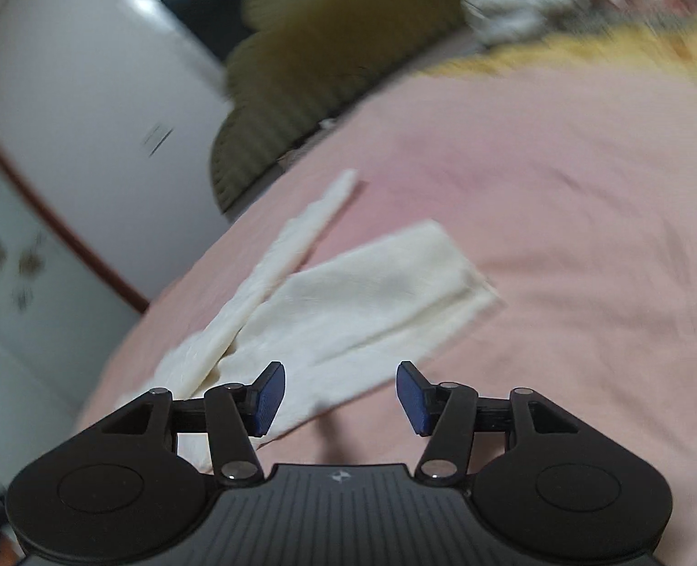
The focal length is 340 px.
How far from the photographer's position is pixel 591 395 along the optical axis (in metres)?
0.107

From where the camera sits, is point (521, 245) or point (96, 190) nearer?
point (521, 245)

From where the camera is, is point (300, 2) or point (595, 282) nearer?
point (595, 282)

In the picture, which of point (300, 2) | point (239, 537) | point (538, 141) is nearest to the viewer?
point (239, 537)

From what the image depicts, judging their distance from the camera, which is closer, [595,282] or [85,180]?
[595,282]

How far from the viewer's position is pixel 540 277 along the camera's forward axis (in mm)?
171

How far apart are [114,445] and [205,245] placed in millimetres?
1825

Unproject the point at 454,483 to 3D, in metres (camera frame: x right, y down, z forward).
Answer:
(0.020, 0.037, 0.053)

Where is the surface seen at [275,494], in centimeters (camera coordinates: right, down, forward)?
(-1.3, 3.7, 5.0)

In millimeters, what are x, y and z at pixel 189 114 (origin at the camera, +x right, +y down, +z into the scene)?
(-772, -831, 1380)

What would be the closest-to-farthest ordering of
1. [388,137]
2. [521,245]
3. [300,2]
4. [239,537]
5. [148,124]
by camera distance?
[239,537], [521,245], [388,137], [300,2], [148,124]

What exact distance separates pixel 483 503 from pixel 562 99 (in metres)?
0.397

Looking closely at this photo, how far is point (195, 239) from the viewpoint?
1.685m

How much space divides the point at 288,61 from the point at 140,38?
815 mm

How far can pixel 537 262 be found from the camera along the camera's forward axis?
0.591ft

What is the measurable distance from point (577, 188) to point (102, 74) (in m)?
1.998

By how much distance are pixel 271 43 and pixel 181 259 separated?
4.028 ft

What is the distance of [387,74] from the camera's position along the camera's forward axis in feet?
4.591

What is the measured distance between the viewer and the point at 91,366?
121.1 cm

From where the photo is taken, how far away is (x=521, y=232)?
8.18 inches

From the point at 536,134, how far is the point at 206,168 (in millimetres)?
1594

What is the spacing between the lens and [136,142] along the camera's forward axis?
1.377 m

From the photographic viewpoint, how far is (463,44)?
1.202 metres
